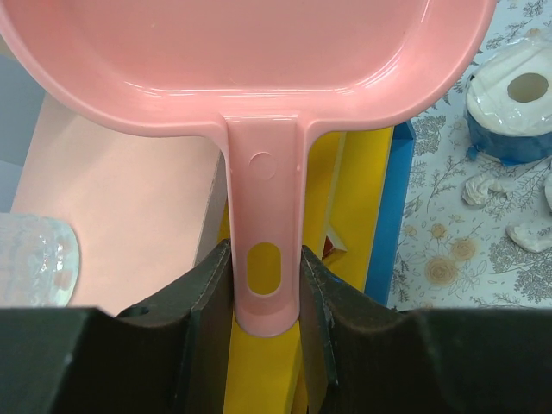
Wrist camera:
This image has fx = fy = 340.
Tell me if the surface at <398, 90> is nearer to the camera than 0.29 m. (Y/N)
Y.
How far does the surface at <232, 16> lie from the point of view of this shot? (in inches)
4.4 in.
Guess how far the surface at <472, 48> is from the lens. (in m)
0.106 m.
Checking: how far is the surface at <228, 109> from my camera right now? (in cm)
11.6 cm.
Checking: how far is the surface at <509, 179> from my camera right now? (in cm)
43.6 cm.
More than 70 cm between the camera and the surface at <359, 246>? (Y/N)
N.
